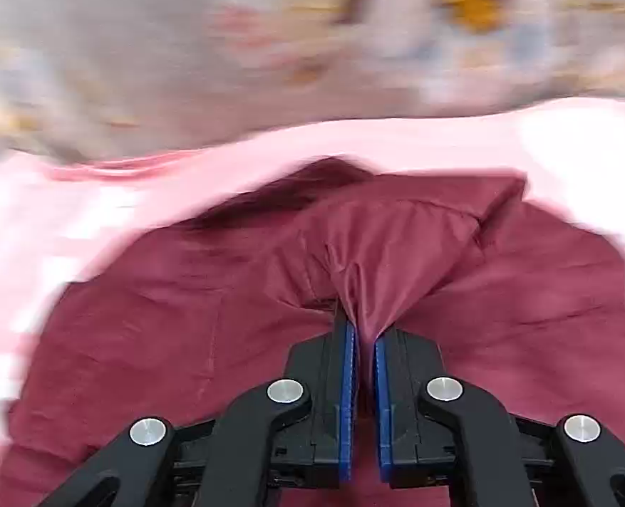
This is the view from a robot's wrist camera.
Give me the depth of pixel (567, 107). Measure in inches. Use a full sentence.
The camera sees pixel (567, 107) at a depth of 16.8 in.

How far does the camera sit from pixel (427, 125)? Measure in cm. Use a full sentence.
Pixel (427, 125) has a depth from the camera of 48.3 cm.

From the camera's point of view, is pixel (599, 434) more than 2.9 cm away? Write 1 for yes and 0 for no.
1

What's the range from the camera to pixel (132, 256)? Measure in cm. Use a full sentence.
From where the picture was taken, pixel (132, 256) is about 38.2 cm away.

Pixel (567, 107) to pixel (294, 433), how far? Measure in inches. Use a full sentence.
A string stretched from pixel (567, 107) to pixel (294, 433) would measure 19.6 in.

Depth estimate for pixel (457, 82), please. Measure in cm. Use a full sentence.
From the viewpoint of this photo, pixel (457, 82) is 44.8 cm away.

